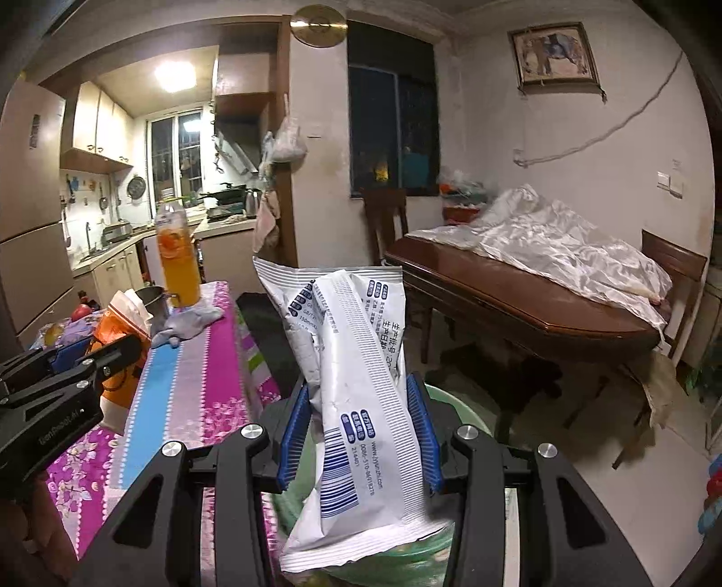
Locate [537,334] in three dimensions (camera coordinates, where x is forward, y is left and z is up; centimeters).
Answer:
(46.6, -34.8, -4.9)

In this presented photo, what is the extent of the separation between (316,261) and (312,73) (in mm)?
1171

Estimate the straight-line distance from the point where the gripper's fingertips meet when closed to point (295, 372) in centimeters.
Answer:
121.8

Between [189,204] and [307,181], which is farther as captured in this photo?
[189,204]

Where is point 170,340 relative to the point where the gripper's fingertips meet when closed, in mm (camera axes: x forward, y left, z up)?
(318, 369, -24)

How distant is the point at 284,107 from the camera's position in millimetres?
1174

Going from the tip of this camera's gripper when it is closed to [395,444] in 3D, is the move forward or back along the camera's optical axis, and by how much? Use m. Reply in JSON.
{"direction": "back", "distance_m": 0.043}

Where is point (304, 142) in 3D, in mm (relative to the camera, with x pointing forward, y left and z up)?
(1311, 306, 916)

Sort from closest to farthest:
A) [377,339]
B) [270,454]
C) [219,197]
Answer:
[270,454], [377,339], [219,197]

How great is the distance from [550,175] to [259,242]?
72.29 inches

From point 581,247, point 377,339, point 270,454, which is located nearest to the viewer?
point 270,454

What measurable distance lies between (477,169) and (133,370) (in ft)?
7.30

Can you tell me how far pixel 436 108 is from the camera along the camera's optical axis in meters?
1.71

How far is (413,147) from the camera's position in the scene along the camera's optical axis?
69.22 inches

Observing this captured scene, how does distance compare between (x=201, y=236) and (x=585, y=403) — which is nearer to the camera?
(x=585, y=403)

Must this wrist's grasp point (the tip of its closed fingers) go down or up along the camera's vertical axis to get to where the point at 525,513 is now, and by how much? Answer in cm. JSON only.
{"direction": "down", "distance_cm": 1.9}

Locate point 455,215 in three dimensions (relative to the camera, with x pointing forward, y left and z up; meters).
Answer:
(1.799, -0.676, 0.661)

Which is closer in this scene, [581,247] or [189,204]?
[581,247]

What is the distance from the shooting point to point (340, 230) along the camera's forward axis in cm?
162.8

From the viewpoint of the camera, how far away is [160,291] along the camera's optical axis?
502 mm

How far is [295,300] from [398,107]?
2.05 m

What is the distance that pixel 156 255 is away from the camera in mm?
2482

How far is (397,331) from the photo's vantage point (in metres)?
0.13

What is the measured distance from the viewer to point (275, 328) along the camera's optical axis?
146.6 centimetres

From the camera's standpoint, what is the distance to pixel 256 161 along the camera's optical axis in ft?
6.59

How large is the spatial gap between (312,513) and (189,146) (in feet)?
13.16

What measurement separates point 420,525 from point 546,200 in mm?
1690
